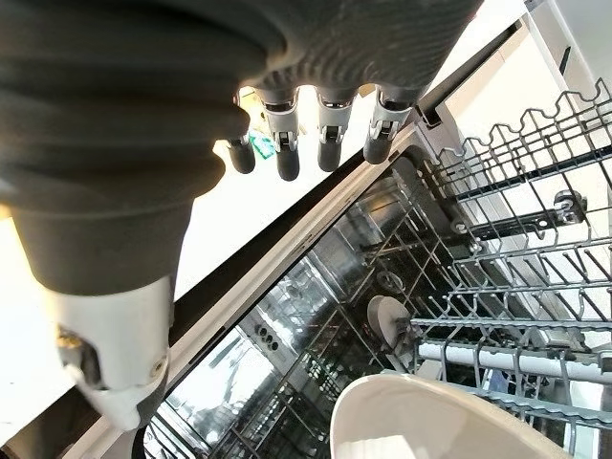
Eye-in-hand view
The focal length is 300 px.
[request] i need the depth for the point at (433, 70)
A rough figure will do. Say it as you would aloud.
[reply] three inches
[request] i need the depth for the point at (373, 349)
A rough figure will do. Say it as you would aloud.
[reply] fifteen inches
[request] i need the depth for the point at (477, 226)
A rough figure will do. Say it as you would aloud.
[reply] twenty inches
